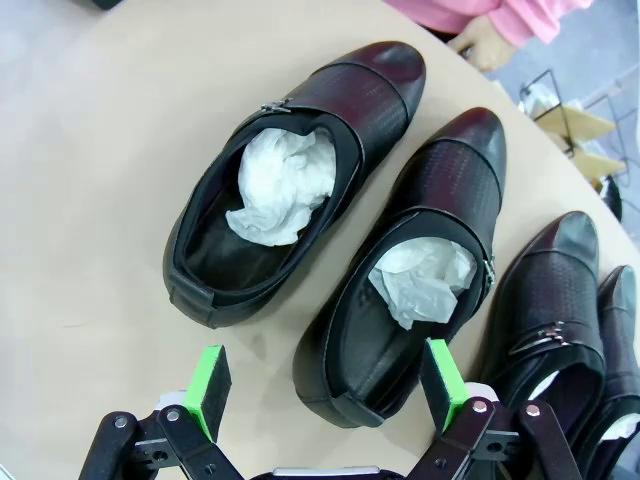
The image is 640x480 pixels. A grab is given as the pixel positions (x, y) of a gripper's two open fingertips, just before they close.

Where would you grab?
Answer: [[236, 123], [373, 177]]

